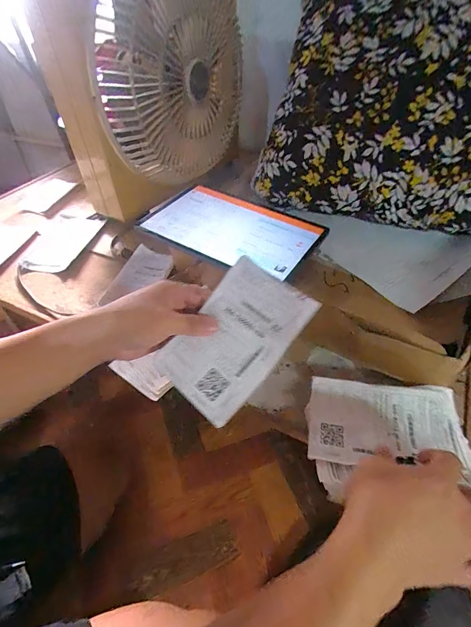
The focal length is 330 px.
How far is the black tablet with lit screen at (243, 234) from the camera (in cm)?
49.4
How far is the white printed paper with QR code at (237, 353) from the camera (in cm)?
33.0
